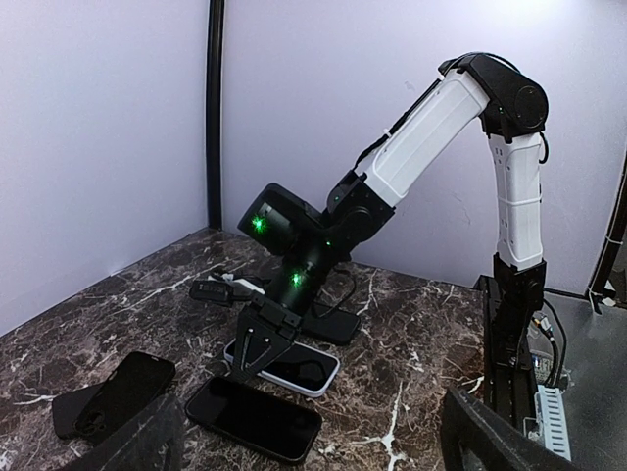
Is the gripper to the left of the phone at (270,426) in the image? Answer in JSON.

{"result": false}

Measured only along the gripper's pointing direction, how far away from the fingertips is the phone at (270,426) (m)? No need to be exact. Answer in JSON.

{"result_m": 0.15}

